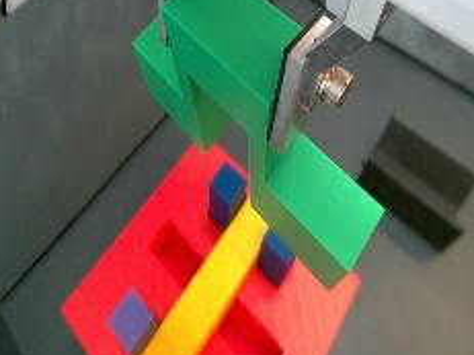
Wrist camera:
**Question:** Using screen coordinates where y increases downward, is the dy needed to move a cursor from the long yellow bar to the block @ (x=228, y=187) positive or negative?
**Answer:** negative

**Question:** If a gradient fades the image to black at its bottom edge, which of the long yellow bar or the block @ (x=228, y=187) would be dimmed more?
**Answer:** the long yellow bar

